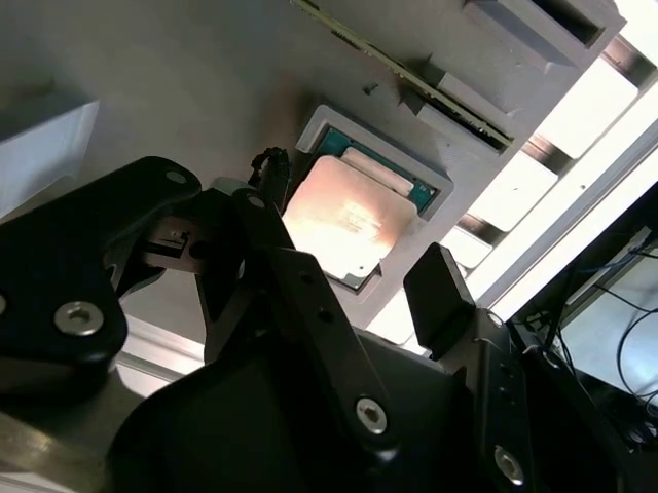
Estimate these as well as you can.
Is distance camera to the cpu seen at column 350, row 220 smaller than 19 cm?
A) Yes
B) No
A
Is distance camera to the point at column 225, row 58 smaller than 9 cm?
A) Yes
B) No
B
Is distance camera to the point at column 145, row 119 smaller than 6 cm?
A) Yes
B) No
B
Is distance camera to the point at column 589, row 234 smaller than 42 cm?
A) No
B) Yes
B
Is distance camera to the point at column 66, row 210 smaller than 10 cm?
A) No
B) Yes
B
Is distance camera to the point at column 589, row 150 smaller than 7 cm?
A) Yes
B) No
B
